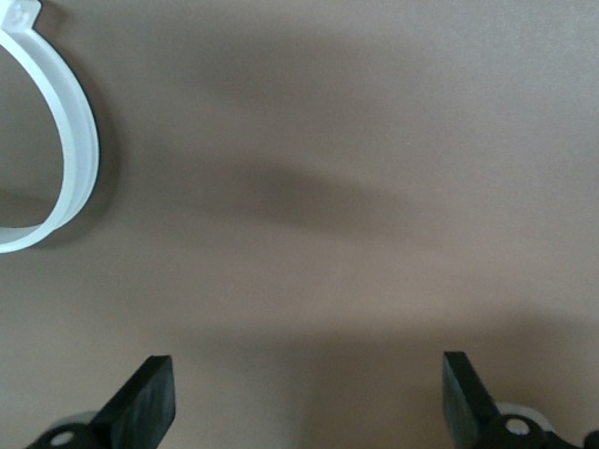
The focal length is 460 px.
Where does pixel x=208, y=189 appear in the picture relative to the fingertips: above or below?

above

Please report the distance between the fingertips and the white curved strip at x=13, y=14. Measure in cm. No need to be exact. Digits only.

25

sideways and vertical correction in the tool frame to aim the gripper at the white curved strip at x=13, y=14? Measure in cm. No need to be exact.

left 17; up 15

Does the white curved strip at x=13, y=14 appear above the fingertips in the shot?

yes

